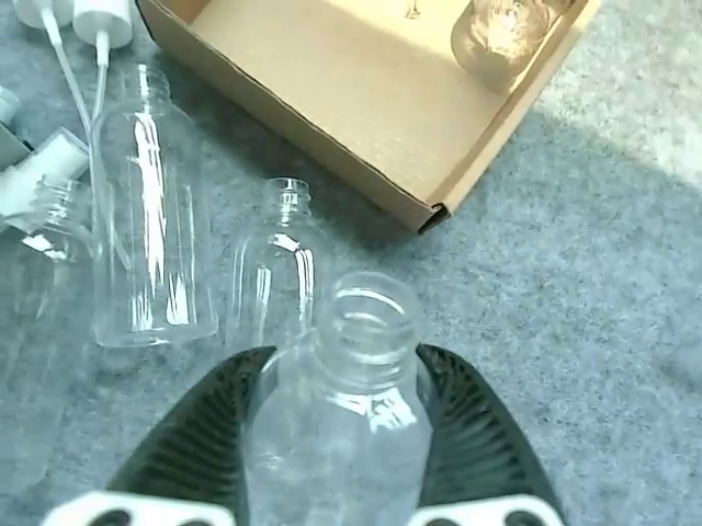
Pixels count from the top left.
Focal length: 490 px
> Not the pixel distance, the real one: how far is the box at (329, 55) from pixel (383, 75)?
1.1 inches
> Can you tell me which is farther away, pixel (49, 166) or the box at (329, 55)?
the box at (329, 55)
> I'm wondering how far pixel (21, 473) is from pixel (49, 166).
4.8 inches
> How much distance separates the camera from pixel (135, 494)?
2.9 inches
